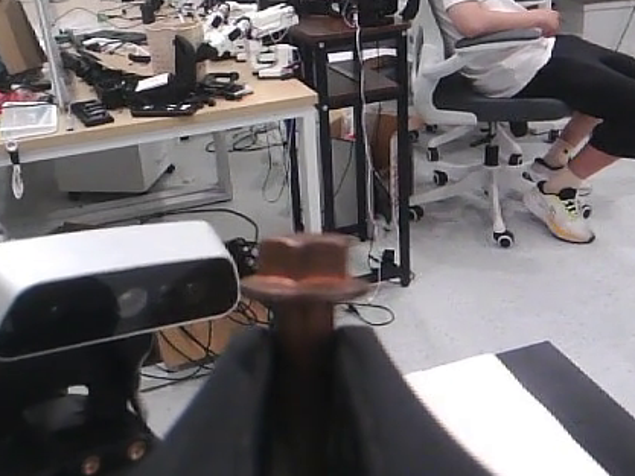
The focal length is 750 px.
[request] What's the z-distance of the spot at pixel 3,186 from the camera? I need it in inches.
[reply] 127.0
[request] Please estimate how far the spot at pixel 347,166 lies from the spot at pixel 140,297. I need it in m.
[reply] 2.356
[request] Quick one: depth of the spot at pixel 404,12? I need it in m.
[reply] 2.060
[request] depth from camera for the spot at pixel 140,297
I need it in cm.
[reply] 20.2
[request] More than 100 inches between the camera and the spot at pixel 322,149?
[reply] no
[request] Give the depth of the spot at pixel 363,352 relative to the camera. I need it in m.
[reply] 0.107
